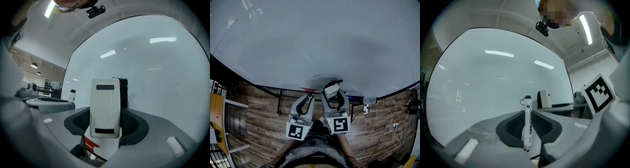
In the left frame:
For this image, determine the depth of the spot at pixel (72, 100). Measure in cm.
10.4 centimetres
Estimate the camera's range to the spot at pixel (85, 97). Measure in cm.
21.5 centimetres
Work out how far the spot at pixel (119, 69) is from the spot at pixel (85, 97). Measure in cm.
18.7 centimetres
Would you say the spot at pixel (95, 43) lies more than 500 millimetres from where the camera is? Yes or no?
no
